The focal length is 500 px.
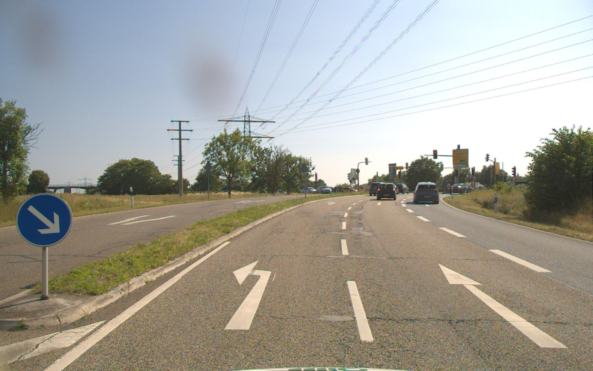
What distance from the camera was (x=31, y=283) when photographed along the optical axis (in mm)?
7597

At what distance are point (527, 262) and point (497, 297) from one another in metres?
3.49

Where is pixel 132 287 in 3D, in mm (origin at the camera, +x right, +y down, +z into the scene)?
(-2395, 1421, 7097)

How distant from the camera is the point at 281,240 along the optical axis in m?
13.5

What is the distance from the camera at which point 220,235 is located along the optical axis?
13.3m

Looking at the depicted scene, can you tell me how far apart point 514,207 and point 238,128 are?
3341cm

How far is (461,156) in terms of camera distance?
76.8 metres

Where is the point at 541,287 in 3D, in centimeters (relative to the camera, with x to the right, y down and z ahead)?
(367, 153, 762)

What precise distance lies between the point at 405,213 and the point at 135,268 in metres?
18.6

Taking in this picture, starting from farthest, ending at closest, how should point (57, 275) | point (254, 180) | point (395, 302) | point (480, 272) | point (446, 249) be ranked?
point (254, 180)
point (446, 249)
point (480, 272)
point (57, 275)
point (395, 302)

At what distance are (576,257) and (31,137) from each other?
2410 cm

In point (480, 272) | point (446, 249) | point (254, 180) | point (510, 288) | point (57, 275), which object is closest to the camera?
point (510, 288)

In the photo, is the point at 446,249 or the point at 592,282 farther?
the point at 446,249

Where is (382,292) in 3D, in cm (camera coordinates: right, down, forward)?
(116, 149, 711)

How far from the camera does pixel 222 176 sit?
178 feet

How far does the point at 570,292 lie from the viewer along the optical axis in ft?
23.8

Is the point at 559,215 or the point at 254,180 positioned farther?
the point at 254,180

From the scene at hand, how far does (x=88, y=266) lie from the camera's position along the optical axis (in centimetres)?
916

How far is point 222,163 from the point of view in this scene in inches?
2026

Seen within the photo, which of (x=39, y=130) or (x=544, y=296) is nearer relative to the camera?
(x=544, y=296)

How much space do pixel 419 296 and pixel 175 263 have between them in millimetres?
4455

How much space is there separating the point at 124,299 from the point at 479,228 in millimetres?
13780

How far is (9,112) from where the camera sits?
913 inches
